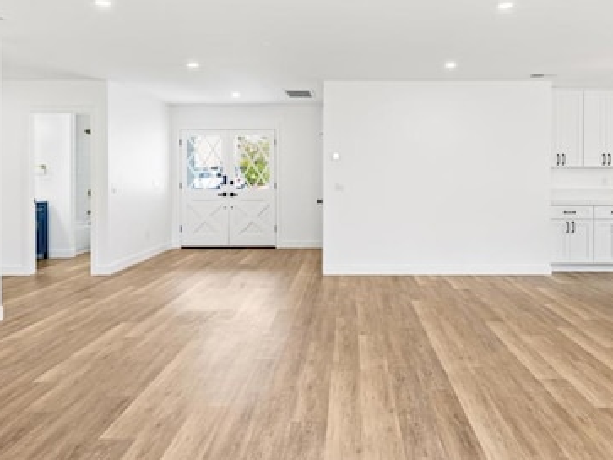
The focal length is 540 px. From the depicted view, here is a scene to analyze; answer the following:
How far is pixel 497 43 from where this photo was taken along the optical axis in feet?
16.1

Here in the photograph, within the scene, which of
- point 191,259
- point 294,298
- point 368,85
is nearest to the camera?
point 294,298

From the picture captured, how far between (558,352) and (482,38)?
2691mm

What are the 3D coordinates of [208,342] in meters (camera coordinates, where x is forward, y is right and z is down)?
(4.33, -0.77, 0.86)

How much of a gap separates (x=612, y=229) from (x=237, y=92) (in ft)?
18.3

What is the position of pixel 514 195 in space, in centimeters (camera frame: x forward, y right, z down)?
(711, 272, -47)

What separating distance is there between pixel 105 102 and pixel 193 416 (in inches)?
201

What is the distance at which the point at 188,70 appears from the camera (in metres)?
6.21

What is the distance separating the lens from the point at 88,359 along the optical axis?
395cm

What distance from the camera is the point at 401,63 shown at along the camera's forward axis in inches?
227

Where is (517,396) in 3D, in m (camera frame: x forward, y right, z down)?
(3.32, 1.25, 0.97)

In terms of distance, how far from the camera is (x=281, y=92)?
7.85 metres

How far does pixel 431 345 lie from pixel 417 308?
1.17 m

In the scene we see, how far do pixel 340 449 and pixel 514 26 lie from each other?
3.52m

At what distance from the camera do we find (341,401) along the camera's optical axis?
10.7 ft

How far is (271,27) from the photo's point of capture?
171 inches

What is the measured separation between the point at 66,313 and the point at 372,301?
300 cm

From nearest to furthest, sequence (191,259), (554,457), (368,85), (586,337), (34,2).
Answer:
(554,457) < (34,2) < (586,337) < (368,85) < (191,259)

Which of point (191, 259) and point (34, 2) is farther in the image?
point (191, 259)

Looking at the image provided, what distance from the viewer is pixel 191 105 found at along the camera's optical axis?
9.51 m

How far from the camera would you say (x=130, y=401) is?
3.25 meters

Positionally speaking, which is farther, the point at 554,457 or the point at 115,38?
the point at 115,38

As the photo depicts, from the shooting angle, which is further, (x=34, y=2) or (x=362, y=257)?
(x=362, y=257)
